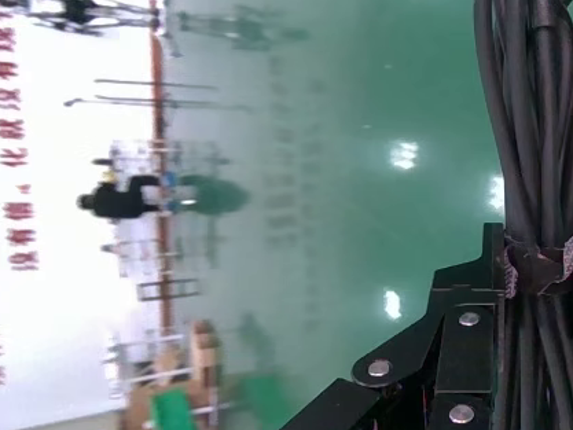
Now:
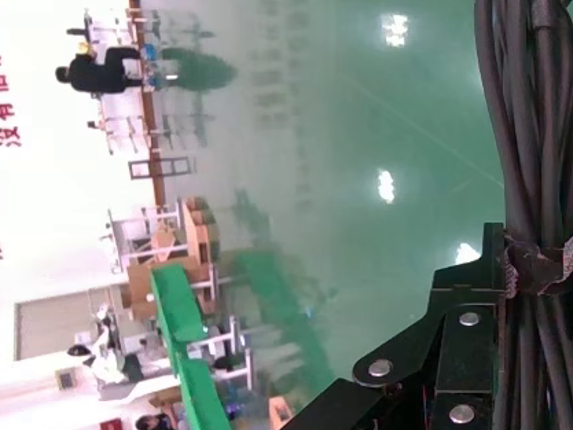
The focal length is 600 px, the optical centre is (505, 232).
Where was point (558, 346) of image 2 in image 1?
moved
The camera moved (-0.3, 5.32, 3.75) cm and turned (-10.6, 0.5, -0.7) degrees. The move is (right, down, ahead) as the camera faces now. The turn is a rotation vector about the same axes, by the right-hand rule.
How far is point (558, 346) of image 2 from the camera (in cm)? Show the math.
Same point in image 1: it moved, so can't triangulate
Estimated depth ≈ 14.8 cm
